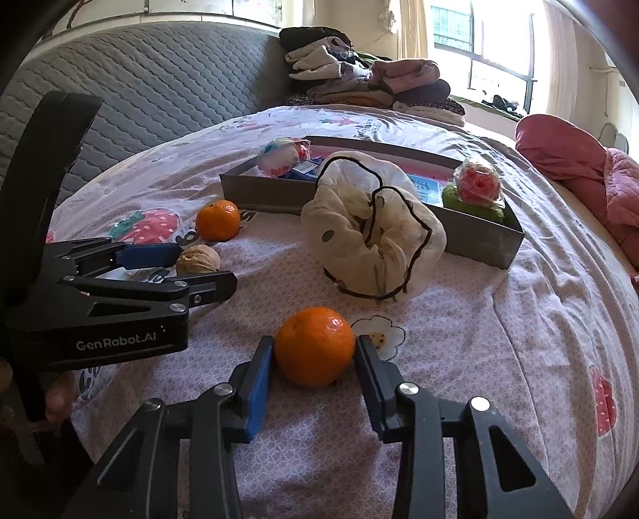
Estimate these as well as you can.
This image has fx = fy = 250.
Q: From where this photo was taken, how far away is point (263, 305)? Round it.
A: around 14 centimeters
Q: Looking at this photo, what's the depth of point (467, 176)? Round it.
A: around 18 centimeters
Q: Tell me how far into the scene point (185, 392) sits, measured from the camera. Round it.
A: around 10 centimeters
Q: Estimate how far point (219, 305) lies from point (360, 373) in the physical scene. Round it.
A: around 10 centimeters
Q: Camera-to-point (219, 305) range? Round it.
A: around 15 centimeters
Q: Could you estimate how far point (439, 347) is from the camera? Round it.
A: around 12 centimeters
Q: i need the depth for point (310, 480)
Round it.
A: around 7 centimeters
